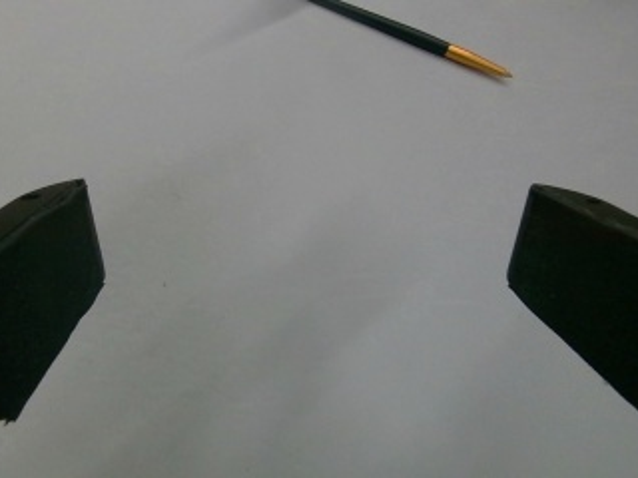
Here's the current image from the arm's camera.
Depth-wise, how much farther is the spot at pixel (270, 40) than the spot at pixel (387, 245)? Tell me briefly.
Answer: by 2.2 inches
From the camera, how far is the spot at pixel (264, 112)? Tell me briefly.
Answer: Looks like 8.9 inches.
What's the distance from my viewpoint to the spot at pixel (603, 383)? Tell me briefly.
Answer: 7.1 inches from the camera.
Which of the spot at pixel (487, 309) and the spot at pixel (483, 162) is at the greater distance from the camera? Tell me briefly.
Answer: The spot at pixel (483, 162), I'd say.
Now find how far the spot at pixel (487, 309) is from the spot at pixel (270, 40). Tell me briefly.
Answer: Looks like 7.5 inches.
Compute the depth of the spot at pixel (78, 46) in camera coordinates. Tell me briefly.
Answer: Depth: 9.1 inches.
